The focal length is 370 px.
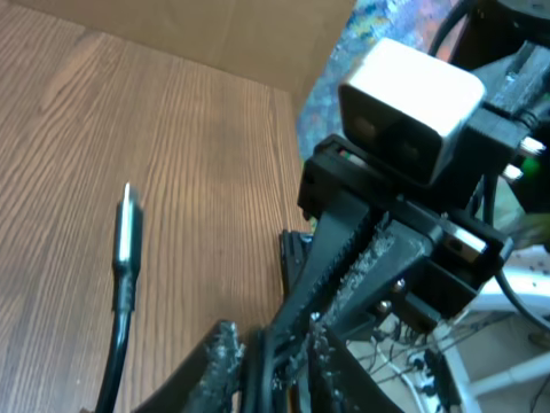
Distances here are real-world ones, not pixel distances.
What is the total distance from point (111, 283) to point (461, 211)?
38.8cm

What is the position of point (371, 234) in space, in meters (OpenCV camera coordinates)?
(0.045, 0.013, 0.174)

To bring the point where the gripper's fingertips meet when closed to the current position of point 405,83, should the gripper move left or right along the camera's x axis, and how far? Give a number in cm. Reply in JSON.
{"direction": "right", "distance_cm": 4.3}

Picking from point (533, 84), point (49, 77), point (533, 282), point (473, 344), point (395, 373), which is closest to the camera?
point (533, 84)

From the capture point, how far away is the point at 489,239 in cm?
16.0

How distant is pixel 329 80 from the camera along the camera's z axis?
33.52 inches

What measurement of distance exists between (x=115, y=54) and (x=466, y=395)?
1.717m

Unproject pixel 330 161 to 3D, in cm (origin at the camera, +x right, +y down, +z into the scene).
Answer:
(2.7, -2.2, 18.3)

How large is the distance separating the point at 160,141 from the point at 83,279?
25.9cm

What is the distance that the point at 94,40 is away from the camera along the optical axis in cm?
68.8

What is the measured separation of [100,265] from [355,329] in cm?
36.3

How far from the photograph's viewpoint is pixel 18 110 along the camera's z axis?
525 millimetres

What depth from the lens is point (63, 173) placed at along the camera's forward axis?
491 millimetres

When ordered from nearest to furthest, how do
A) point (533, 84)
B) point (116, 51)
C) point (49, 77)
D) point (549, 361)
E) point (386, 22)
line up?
1. point (533, 84)
2. point (49, 77)
3. point (116, 51)
4. point (386, 22)
5. point (549, 361)

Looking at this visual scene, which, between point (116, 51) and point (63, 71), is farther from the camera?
point (116, 51)

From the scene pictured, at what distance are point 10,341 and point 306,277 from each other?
0.349 metres

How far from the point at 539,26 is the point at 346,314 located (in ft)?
0.480

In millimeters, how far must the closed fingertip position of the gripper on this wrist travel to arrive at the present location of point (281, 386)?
57

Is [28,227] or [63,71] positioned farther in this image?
[63,71]

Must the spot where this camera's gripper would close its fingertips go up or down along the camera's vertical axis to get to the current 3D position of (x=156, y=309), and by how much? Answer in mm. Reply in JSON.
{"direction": "down", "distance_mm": 84}

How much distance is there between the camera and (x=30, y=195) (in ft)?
1.489

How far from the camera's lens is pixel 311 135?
38.46 inches

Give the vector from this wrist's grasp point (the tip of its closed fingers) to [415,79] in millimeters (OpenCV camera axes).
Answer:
(46, -75, 25)

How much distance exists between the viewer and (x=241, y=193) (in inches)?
23.40

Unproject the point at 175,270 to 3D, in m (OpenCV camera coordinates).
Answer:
(-0.124, 0.080, 0.469)

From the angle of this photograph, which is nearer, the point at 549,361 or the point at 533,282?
the point at 533,282

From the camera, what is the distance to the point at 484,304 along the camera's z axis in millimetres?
375
